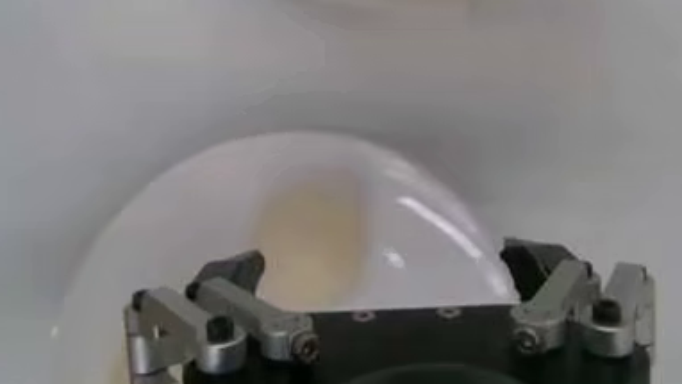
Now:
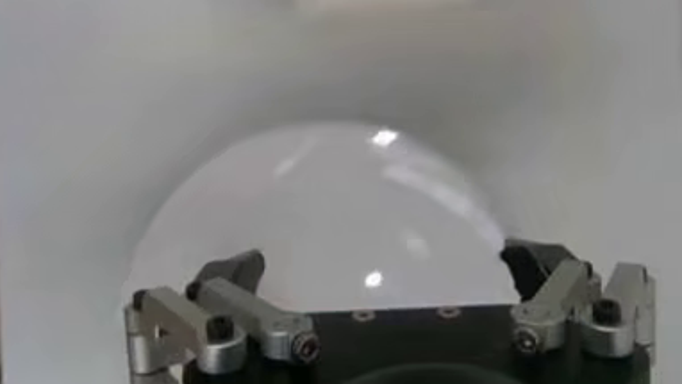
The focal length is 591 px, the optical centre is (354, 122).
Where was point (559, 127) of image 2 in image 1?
[569, 170]
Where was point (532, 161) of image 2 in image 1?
[538, 204]
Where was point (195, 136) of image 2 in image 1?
[172, 133]
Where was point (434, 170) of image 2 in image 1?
[434, 201]
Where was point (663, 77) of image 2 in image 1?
[679, 130]
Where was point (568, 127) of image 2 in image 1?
[578, 171]
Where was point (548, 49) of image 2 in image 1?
[565, 85]
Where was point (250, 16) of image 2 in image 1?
[250, 8]
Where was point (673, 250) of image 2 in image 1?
[677, 318]
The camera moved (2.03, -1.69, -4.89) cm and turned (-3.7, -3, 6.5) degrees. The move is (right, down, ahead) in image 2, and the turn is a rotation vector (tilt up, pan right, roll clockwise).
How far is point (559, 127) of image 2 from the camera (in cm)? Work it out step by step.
Match in image 1: (569, 170)
Lens distortion: small
Without the rotation = (569, 170) rotated by (3.7, 3, -6.5) degrees = (606, 106)
Disparity in x = 606 - 559 = 47 px
Pixels from centre = 606 - 354 = 252 px
Depth = (focal length * move right - pixels from centre * move ahead) / disparity = (591 * 2.03 - 252 * (-4.89)) / 47 = (1199.73 - (-1232.28)) / 47 = 2432.01 / 47 = 51.7 cm
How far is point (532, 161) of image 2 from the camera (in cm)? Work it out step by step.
Match in image 1: (538, 204)
Lens distortion: small
Without the rotation = (538, 204) rotated by (3.7, 3, -6.5) degrees = (577, 143)
Disparity in x = 577 - 532 = 45 px
Pixels from centre = 577 - 354 = 223 px
Depth = (focal length * move right - pixels from centre * move ahead) / disparity = (591 * 2.03 - 223 * (-4.89)) / 45 = (1199.73 - (-1090.47)) / 45 = 2290.2 / 45 = 50.9 cm
